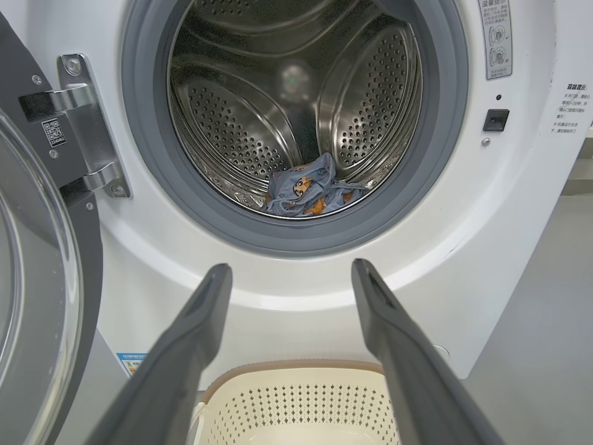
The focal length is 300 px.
[INFO] the steel hinge seen at (84, 123) z-depth: 0.264m
[INFO] point (373, 406) vs the grey gasket seen at (153, 154) nearer: the grey gasket seen at (153, 154)
[INFO] straight-line distance the steel hinge seen at (84, 123) to the grey gasket seen at (153, 154): 0.062m
